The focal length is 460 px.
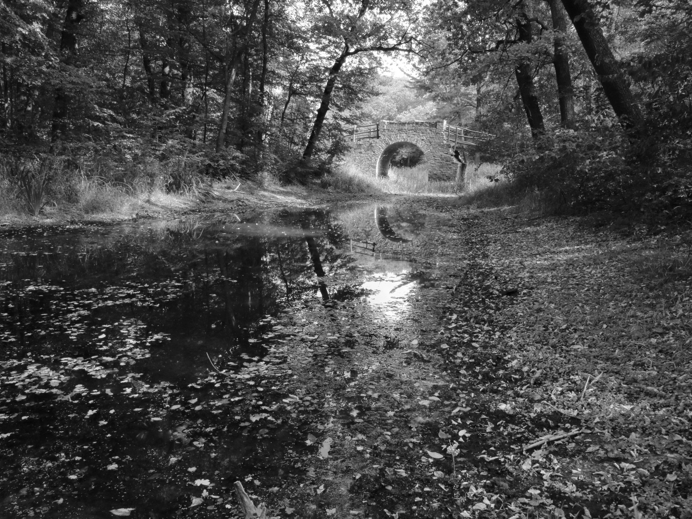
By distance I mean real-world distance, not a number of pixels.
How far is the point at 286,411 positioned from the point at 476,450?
107cm

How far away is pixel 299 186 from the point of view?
706 inches

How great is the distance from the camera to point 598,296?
4.14 metres

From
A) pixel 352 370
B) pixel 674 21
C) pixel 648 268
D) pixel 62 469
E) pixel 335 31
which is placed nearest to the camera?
pixel 62 469

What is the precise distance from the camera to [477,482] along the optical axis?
6.81ft

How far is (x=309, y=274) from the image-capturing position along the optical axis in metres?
6.02

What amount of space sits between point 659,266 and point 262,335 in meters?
3.73

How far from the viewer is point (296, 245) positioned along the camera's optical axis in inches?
315

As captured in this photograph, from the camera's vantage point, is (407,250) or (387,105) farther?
(387,105)

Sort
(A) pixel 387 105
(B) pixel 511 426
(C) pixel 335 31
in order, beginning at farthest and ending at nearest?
1. (A) pixel 387 105
2. (C) pixel 335 31
3. (B) pixel 511 426

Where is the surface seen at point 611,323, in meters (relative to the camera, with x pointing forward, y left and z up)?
(3.58, -2.11, -0.51)

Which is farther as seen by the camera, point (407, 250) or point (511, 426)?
point (407, 250)

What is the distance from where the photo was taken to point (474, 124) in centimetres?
2734

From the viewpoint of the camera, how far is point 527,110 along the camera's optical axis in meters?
12.9

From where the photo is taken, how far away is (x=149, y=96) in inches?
605

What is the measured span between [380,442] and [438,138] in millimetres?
29047

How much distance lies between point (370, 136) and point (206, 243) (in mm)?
23462

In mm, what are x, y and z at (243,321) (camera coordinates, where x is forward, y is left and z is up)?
(4183, 929, -564)

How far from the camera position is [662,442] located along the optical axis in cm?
224

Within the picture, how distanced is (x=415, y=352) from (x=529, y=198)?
894 cm

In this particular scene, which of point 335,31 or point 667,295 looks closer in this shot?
point 667,295

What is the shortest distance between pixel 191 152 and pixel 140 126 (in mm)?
1598

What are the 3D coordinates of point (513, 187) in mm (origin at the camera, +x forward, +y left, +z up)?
(13484, -5006, 2141)
